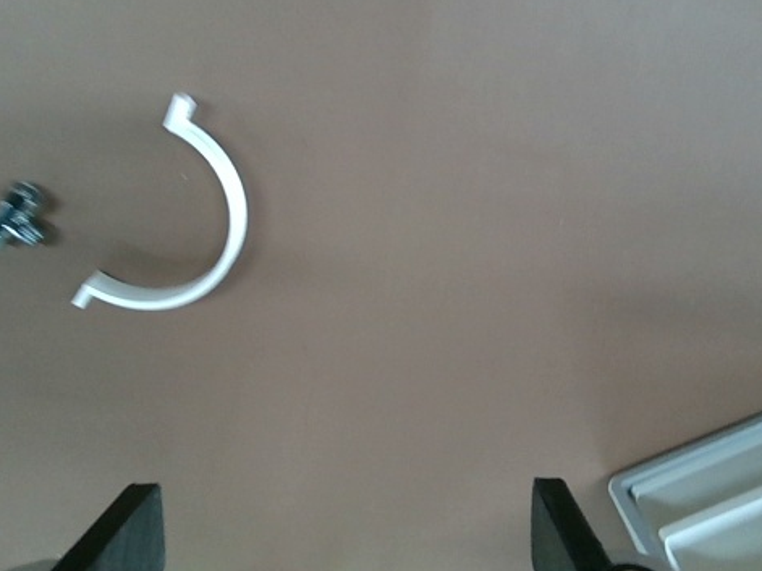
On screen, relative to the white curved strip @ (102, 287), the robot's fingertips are lower.
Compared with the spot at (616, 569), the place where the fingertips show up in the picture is higher.
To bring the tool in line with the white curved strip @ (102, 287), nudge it left.
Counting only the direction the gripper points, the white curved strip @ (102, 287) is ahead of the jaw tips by 35.2 cm.
